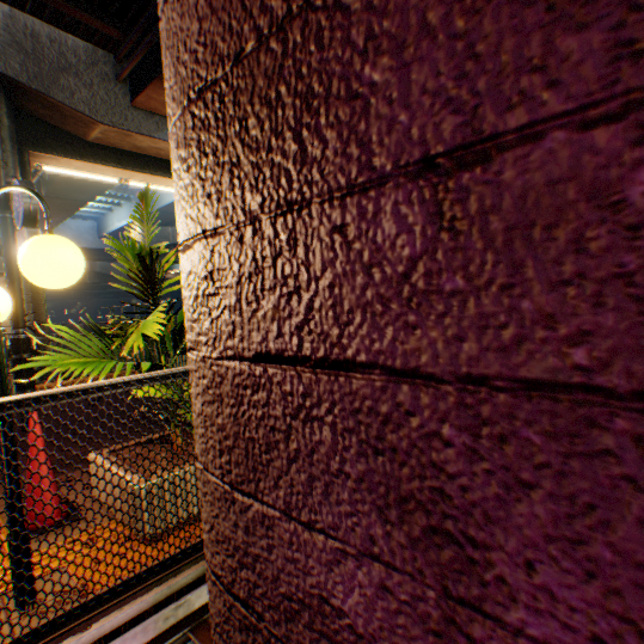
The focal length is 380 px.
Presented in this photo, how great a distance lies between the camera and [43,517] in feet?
9.47

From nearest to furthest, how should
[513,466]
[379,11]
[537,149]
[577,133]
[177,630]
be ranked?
[577,133] < [537,149] < [513,466] < [379,11] < [177,630]

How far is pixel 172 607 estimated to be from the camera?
7.54 feet

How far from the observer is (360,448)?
32.5 inches

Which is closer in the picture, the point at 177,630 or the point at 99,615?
the point at 99,615

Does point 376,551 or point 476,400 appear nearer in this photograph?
point 476,400

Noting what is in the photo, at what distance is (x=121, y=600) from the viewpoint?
2.05 metres

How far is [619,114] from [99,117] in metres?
13.3

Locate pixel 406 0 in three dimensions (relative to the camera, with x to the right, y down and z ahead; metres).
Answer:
(0.15, -0.56, 0.67)

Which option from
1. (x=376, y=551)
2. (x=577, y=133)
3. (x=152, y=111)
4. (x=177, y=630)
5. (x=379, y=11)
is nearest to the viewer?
(x=577, y=133)

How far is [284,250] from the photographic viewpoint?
3.10 ft

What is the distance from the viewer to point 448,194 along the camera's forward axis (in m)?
0.64

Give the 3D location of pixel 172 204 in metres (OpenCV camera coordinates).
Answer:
(-8.52, -6.69, 22.29)

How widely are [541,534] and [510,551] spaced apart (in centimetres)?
7

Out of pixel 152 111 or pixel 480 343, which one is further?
pixel 152 111

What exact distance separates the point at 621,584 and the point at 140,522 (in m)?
2.81

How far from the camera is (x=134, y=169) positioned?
41.9 feet

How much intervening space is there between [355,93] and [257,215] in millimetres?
384

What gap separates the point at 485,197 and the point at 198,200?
2.99 feet

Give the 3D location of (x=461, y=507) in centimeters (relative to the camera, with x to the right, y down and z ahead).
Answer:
(25, 33, 67)

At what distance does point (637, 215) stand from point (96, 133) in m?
13.9

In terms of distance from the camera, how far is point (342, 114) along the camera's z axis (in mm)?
788

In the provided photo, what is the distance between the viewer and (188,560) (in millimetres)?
2311
